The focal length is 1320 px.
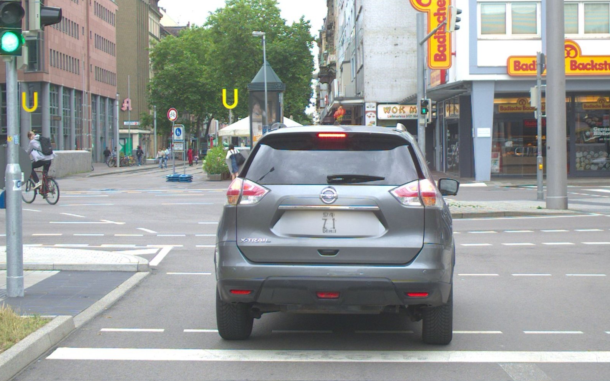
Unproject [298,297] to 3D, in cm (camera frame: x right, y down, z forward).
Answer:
(-4, 74, 913)

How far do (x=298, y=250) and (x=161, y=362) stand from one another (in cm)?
127

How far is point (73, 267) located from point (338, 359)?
22.6ft

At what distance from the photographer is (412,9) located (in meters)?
62.9

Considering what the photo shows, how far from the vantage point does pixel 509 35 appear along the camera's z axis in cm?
4865

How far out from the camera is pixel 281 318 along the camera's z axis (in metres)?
9.68

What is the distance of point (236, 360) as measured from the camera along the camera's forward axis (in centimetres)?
947

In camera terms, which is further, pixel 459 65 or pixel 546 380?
pixel 459 65

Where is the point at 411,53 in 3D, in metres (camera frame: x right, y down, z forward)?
(5.11, -6.51, 62.92)

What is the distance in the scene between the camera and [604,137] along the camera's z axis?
52.0 meters

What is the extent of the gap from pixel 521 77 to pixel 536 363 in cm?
4003

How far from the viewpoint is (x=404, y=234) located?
30.0ft

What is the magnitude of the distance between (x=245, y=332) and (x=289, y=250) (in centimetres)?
91

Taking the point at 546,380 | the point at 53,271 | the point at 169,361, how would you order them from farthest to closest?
the point at 53,271 → the point at 169,361 → the point at 546,380

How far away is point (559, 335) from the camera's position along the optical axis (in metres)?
10.9

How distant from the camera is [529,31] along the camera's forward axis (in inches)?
1920

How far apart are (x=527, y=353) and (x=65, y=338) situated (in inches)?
138

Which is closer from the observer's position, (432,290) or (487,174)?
(432,290)

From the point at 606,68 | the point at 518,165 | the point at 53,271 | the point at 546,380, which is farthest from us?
the point at 518,165

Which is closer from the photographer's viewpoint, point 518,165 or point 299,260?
point 299,260

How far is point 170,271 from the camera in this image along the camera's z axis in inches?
628

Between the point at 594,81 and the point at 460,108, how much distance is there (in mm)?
9475

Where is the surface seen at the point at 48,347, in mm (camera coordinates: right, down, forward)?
(-1833, 1119, 9446)
